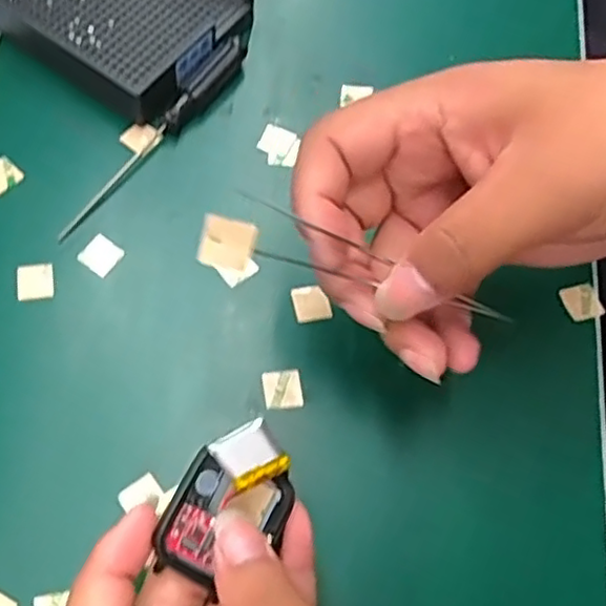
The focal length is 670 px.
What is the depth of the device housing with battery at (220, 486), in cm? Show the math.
Opposite edges: (262, 418), (178, 573)
Real size across the view ≈ 5.6 cm
Size in pixels = √((262 - 178)² + (573 - 418)²) = 176 px
Depth = focal length × real size / size in pixels = 670 × 5.6 / 176 = 21.3 cm
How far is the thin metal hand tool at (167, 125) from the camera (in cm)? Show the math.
Opposite edges: (239, 37), (58, 242)
Real size across the view ≈ 12.8 cm
Size in pixels = √((239 - 58)² + (242 - 37)²) = 273 px
Depth = focal length × real size / size in pixels = 670 × 12.8 / 273 = 31.4 cm
